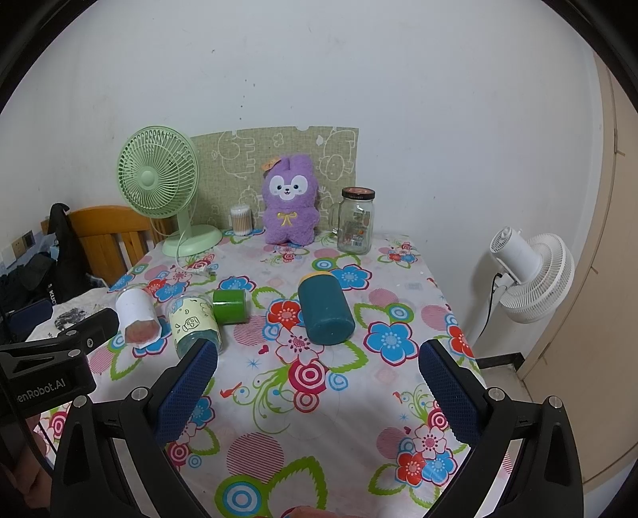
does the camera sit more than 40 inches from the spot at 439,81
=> no
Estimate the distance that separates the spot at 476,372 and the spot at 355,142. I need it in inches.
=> 22.3
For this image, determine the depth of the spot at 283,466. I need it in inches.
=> 7.2
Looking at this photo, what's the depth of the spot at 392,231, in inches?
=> 26.7
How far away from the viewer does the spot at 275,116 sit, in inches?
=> 20.9
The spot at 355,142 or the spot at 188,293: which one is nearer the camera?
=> spot at 188,293
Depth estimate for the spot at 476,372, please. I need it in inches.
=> 10.5
